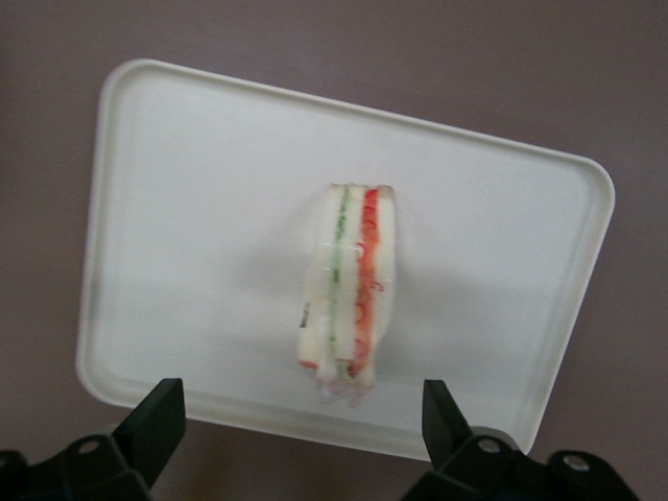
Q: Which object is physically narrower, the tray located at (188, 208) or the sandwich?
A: the sandwich
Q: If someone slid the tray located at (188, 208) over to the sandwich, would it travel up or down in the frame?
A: down
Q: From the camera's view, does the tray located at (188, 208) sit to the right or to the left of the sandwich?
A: left
